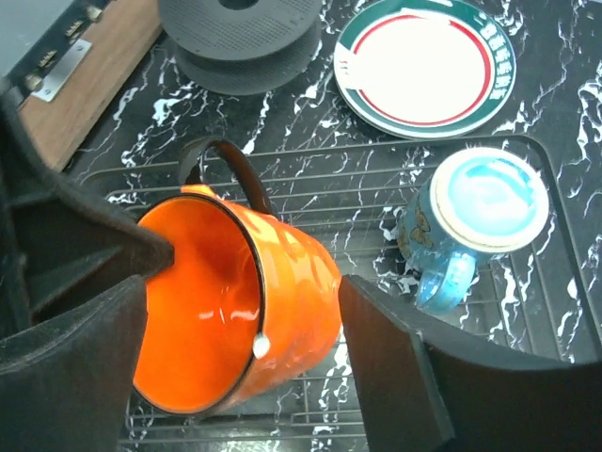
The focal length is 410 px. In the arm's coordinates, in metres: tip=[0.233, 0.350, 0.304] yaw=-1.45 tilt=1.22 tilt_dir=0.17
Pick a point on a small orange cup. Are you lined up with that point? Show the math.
Small orange cup: at (245, 292)
Spot straight below the gripper: (249, 305)
Offset right in the picture ≈ -0.002 m
Offset up in the picture ≈ 0.006 m
Picture right, in the arm's axes = (cos(yaw), sin(yaw)) = (cos(-1.45), sin(-1.45)) = (0.121, -0.993)
Picture up, in the arm's axes = (-sin(yaw), cos(yaw)) = (0.993, 0.121)
Move = offset right × picture right + offset up × picture up = -0.002 × (0.121, -0.993) + 0.006 × (0.993, 0.121) = (0.006, 0.003) m
New position = tip + move = (0.233, 0.350) + (0.006, 0.003) = (0.239, 0.353) m
Distance to move = √(0.006² + 0.003²) = 0.007 m
Lined up (within 0.02 m)? 0.007 < 0.02, so yes
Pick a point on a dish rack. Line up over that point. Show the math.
Dish rack: at (376, 159)
Spot straight below the gripper: (249, 305)
Offset right in the picture ≈ 0.123 m
Offset up in the picture ≈ 0.196 m
Picture right, in the arm's axes = (cos(yaw), sin(yaw)) = (cos(-1.45), sin(-1.45)) = (0.121, -0.993)
Picture up, in the arm's axes = (-sin(yaw), cos(yaw)) = (0.993, 0.121)
Move = offset right × picture right + offset up × picture up = 0.123 × (0.121, -0.993) + 0.196 × (0.993, 0.121) = (0.210, -0.098) m
New position = tip + move = (0.233, 0.350) + (0.210, -0.098) = (0.443, 0.252) m
Distance to move = √(0.210² + (-0.098)²) = 0.232 m
Lined up already (within 0.02 m)? 0.232 ≥ 0.02, so no
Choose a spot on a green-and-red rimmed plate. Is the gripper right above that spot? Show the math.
Green-and-red rimmed plate: at (424, 66)
Spot straight below the gripper: (249, 305)
Offset right in the picture ≈ 0.189 m
Offset up in the picture ≈ 0.306 m
Picture right, in the arm's axes = (cos(yaw), sin(yaw)) = (cos(-1.45), sin(-1.45)) = (0.121, -0.993)
Picture up, in the arm's axes = (-sin(yaw), cos(yaw)) = (0.993, 0.121)
Move = offset right × picture right + offset up × picture up = 0.189 × (0.121, -0.993) + 0.306 × (0.993, 0.121) = (0.327, -0.151) m
New position = tip + move = (0.233, 0.350) + (0.327, -0.151) = (0.560, 0.199) m
Distance to move = √(0.327² + (-0.151)²) = 0.360 m
Lined up (within 0.02 m)? 0.360 ≥ 0.02, so no
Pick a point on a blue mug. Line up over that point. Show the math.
Blue mug: at (470, 217)
Spot straight below the gripper: (249, 305)
Offset right in the picture ≈ 0.153 m
Offset up in the picture ≈ 0.071 m
Picture right, in the arm's axes = (cos(yaw), sin(yaw)) = (cos(-1.45), sin(-1.45)) = (0.121, -0.993)
Picture up, in the arm's axes = (-sin(yaw), cos(yaw)) = (0.993, 0.121)
Move = offset right × picture right + offset up × picture up = 0.153 × (0.121, -0.993) + 0.071 × (0.993, 0.121) = (0.089, -0.143) m
New position = tip + move = (0.233, 0.350) + (0.089, -0.143) = (0.322, 0.207) m
Distance to move = √(0.089² + (-0.143)²) = 0.168 m
Lined up already (within 0.02 m)? 0.168 ≥ 0.02, so no
